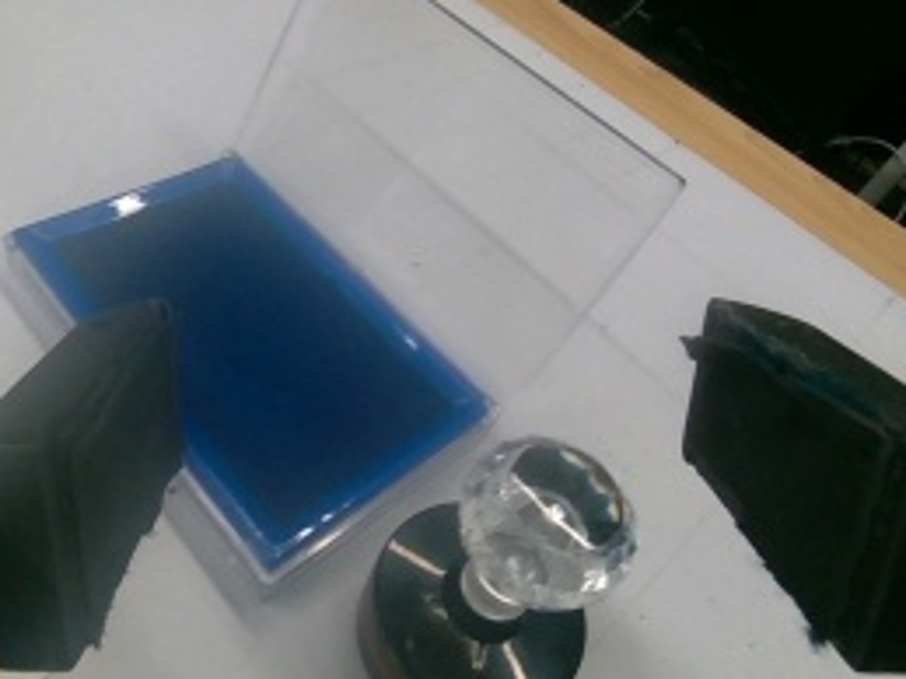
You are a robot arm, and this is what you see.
Question: How wide do my fingers need to spread to hold the faceted crystal knob (centimeters)? Number only.
Answer: 3.3

Question: How far into the scene is the faceted crystal knob, counting from the camera (centimeters)? Number only.
Answer: 14.0

